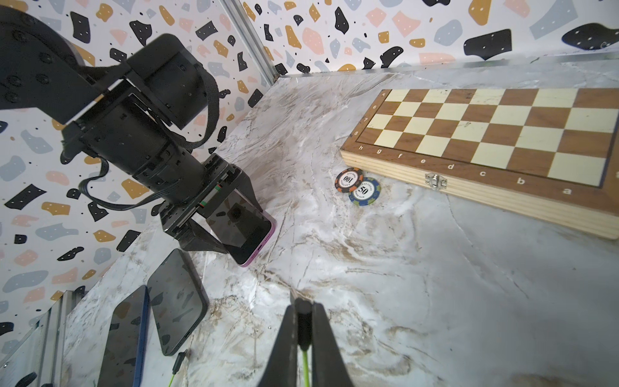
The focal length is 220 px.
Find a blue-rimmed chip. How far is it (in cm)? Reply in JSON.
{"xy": [364, 195], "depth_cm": 27.1}
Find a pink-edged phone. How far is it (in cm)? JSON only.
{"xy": [246, 230], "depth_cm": 29.6}
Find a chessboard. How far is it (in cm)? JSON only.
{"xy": [516, 148], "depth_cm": 19.4}
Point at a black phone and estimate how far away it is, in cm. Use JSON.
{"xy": [123, 355], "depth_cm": 29.9}
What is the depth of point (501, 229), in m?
0.191
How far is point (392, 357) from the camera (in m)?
0.177
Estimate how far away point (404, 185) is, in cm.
25.7
